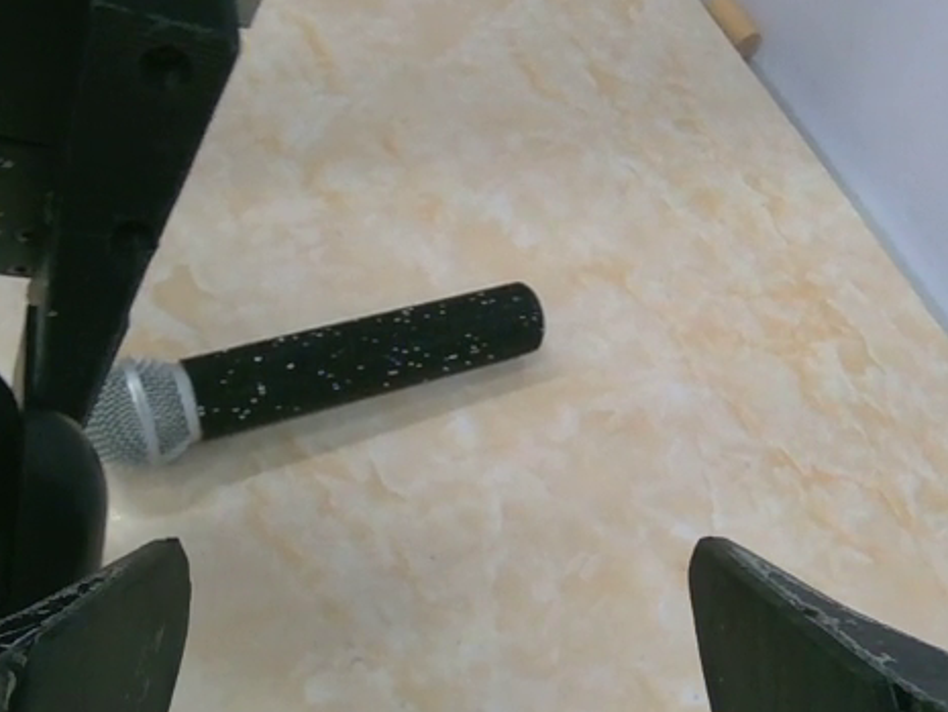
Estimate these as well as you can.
The microphone sits 265 mm from the gripper's fingertips.
